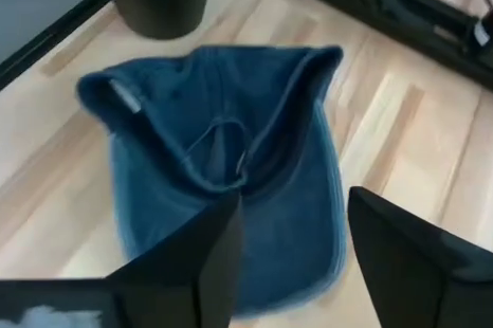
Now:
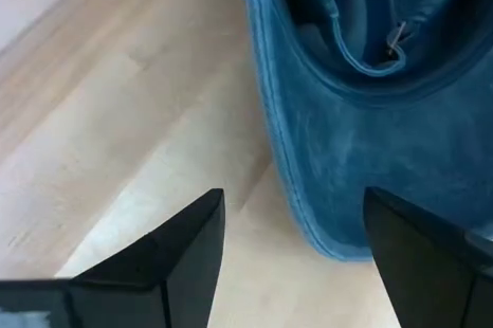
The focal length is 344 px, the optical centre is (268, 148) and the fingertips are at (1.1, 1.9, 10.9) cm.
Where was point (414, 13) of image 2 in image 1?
[249, 148]
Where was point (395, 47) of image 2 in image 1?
[240, 169]
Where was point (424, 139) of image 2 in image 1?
[257, 232]
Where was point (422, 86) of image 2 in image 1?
[262, 194]
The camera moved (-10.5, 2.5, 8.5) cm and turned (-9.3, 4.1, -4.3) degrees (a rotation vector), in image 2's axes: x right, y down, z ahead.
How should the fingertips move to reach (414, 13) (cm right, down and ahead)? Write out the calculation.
Match in image 1: (249, 148)
Lens distortion: small
Corrected for the turn = (249, 148) rotated by (9.3, -4.1, 4.3) degrees = (226, 89)
Parallax in x = 226 - 414 = -188 px
Pixels from centre = 226 - 268 = -42 px
Depth = (focal length * move right - pixels from centre * move ahead) / parallax = (344 * (-10.5) - (-42) * 8.5) / (-188) = (-3612 - (-357)) / (-188) = -3255 / (-188) = 17.3 cm
Right of the camera = (x - centre x) * depth / focal length = (414 - 268) * 17.3 / 344 = 7.3 cm
Down from the camera = (y - centre y) * depth / focal length = (13 - 148) * 17.3 / 344 = -6.8 cm
Offset = (right, down, depth) - fingertips = (7.3, -6.8, 17.3) - (1.1, 1.9, 10.9) = (6.2, -8.7, 6.4) cm
Between the fingers? no
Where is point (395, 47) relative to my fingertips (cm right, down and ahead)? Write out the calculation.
Match in image 1: (240, 169)
Lens distortion: small
Corrected for the turn = (240, 169) rotated by (9.3, -4.1, 4.3) degrees = (215, 110)
Parallax in x = 215 - 395 = -180 px
Pixels from centre = 215 - 268 = -53 px
Depth = (focal length * move right - pixels from centre * move ahead) / parallax = (344 * (-10.5) - (-53) * 8.5) / (-180) = (-3612 - (-450.5)) / (-180) = -3161.5 / (-180) = 17.6 cm
Right of the camera = (x - centre x) * depth / focal length = (395 - 268) * 17.6 / 344 = 6.5 cm
Down from the camera = (y - centre y) * depth / focal length = (47 - 148) * 17.6 / 344 = -5.2 cm
Offset = (right, down, depth) - fingertips = (6.5, -5.2, 17.6) - (1.1, 1.9, 10.9) = (5.4, -7.1, 6.7) cm
Between the fingers? no
